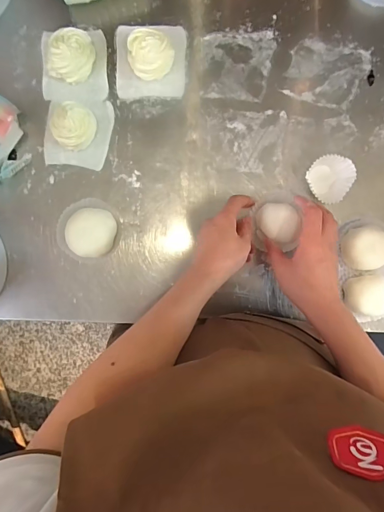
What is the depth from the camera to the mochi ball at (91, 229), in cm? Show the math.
Edges: (64, 232), (117, 232)
Actual size parallel to the image plane ≈ 7.7 cm
Apparent size = 117 - 64 = 53 px
Focal length ≈ 340 px
Depth = focal length * actual size / apparent size = 340 * 7.7 / 53 = 49.4 cm
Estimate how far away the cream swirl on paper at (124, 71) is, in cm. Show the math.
Edges: (151, 26), (151, 97)
Actual size parallel to the image plane ≈ 9.9 cm
Apparent size = 97 - 26 = 71 px
Depth = focal length * actual size / apparent size = 340 * 9.9 / 71 = 47.4 cm
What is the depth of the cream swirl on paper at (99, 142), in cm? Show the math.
Edges: (44, 135), (111, 135)
Actual size parallel to the image plane ≈ 9.4 cm
Apparent size = 111 - 44 = 67 px
Depth = focal length * actual size / apparent size = 340 * 9.4 / 67 = 47.7 cm
